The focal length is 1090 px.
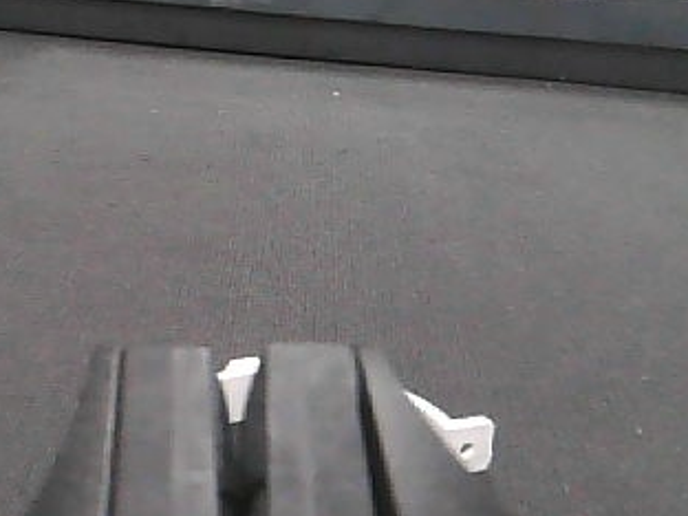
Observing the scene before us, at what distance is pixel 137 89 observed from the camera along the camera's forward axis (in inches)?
33.06

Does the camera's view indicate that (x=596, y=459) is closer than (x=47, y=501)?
No

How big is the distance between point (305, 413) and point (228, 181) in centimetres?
58.4

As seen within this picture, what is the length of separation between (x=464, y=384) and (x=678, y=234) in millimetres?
246

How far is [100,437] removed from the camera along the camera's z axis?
0.314 feet

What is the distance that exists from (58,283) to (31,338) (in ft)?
0.18

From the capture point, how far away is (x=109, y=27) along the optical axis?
0.97 meters

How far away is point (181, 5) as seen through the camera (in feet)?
3.16

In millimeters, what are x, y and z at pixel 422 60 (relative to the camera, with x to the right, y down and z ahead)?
(71, -178, 980)

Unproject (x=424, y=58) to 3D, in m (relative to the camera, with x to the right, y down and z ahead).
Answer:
(0.073, -0.179, 0.979)

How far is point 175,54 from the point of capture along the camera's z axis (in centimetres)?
95.8

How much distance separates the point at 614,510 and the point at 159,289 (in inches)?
9.08

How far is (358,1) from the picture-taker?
3.145 feet

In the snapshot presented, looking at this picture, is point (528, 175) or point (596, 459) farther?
point (528, 175)

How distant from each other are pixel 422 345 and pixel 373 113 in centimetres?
36.4

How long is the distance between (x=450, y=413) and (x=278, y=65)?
548 millimetres

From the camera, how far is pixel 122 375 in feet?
0.34

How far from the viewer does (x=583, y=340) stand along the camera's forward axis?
53.6 centimetres

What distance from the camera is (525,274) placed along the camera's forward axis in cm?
59.7

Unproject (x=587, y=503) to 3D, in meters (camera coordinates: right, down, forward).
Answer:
(0.086, 0.087, 0.419)

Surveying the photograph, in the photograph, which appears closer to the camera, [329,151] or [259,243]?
[259,243]

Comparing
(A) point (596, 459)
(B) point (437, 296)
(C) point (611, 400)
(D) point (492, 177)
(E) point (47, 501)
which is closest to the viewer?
(E) point (47, 501)

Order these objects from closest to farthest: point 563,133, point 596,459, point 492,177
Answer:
point 596,459
point 492,177
point 563,133
